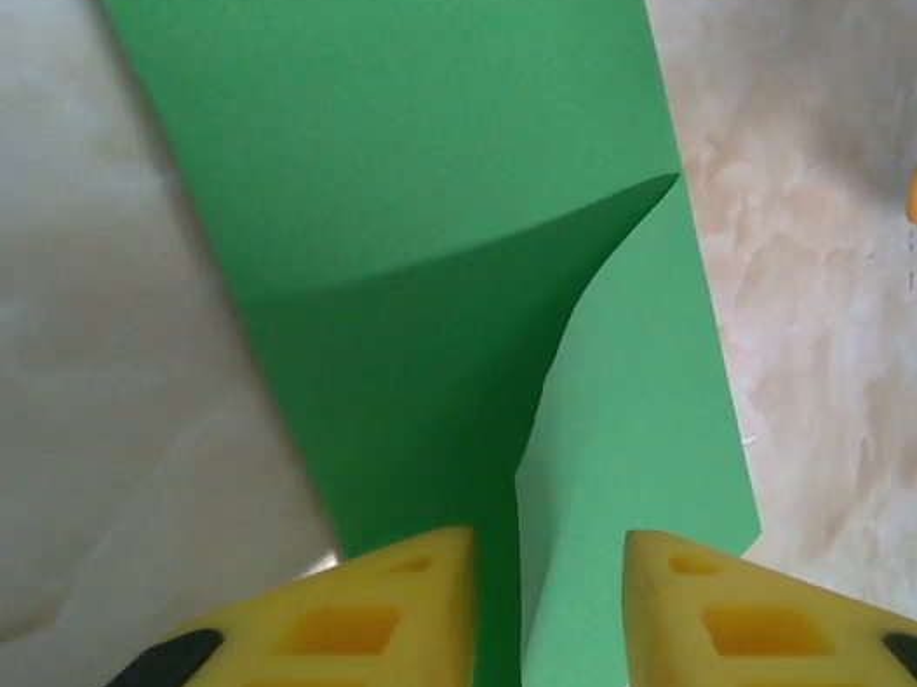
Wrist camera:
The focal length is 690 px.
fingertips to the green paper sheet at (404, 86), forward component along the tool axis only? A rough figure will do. 4cm.
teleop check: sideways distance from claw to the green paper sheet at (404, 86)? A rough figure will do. Left by 2cm.
